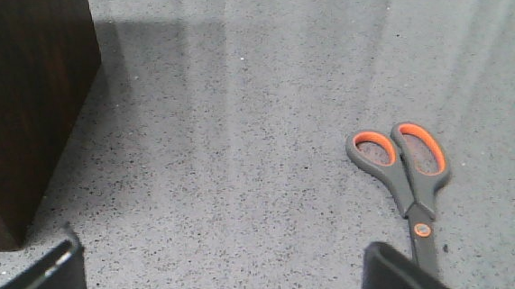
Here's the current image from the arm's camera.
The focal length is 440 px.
Compared with the jaws, the scissors seen at (407, 184) is off to the right.
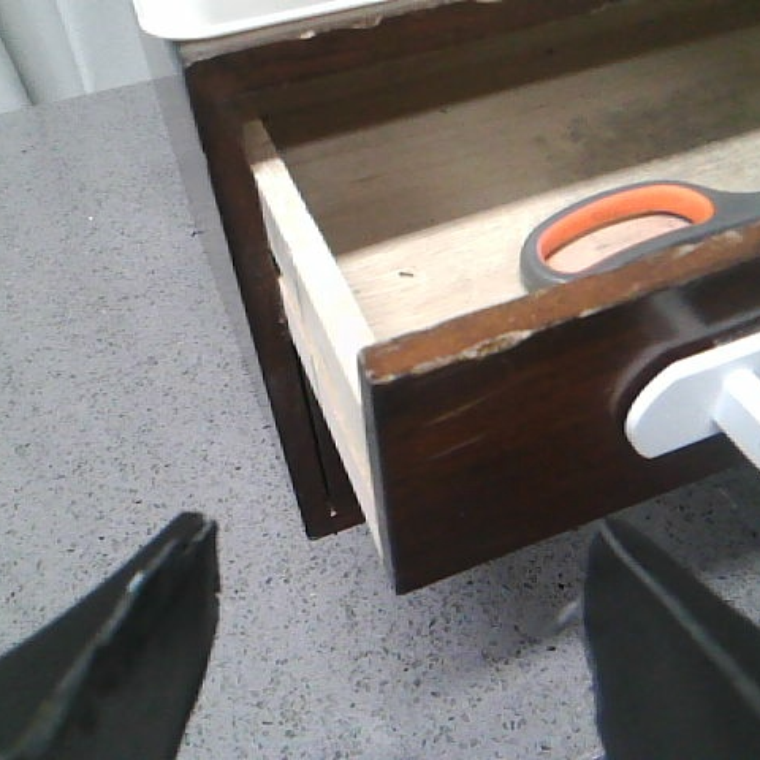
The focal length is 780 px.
Compared with the jaws, the drawer seen at (512, 428) is off to the right.
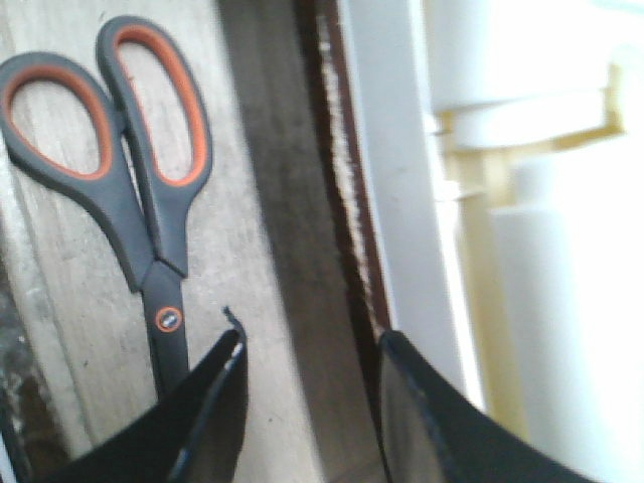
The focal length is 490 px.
Compared with the jaws, the scissors seen at (132, 192) is off to the left.
